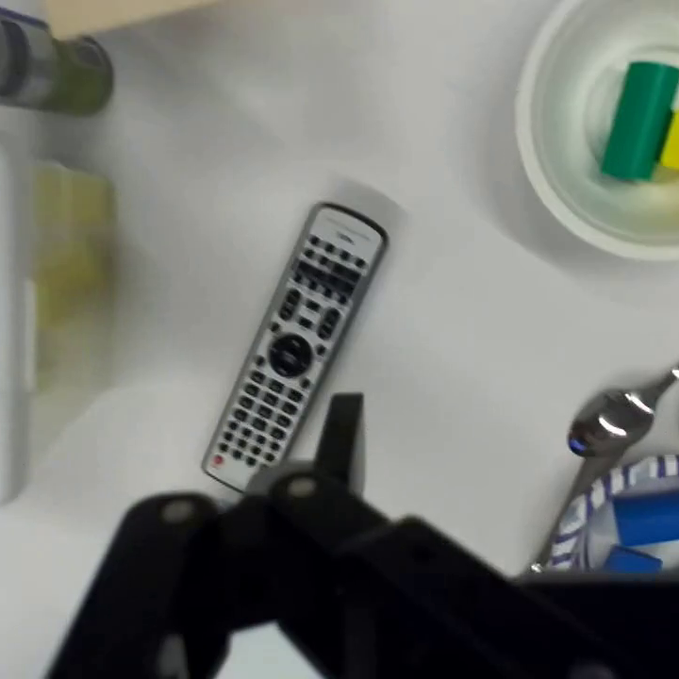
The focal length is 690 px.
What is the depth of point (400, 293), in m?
0.449
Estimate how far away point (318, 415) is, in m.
0.475
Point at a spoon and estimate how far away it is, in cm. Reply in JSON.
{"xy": [613, 422], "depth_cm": 44.6}
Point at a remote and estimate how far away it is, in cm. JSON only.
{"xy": [344, 239], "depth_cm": 42.5}
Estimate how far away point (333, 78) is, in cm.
42.5
